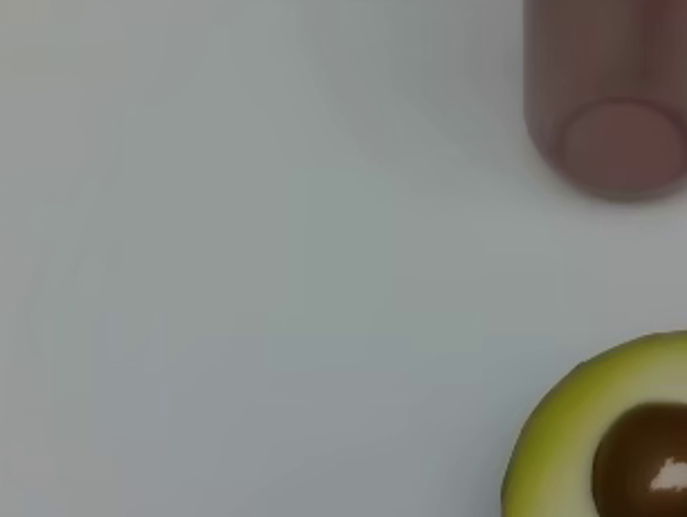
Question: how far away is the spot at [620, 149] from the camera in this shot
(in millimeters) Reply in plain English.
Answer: Along the camera's viewing axis, the spot at [620, 149] is 367 mm out.

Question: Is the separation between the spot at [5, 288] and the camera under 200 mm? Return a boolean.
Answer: false

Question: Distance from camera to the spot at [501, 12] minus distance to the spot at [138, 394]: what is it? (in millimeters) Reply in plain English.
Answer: The camera's distance to the spot at [501, 12] is greater than its distance to the spot at [138, 394] by 73 mm.

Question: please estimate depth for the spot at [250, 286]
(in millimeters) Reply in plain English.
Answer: The estimated depth of the spot at [250, 286] from the camera is 383 mm.

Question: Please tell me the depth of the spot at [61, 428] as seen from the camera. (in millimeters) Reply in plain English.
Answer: The depth of the spot at [61, 428] is 360 mm.

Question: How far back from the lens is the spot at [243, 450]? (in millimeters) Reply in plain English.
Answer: The spot at [243, 450] appears at a camera distance of 353 mm.

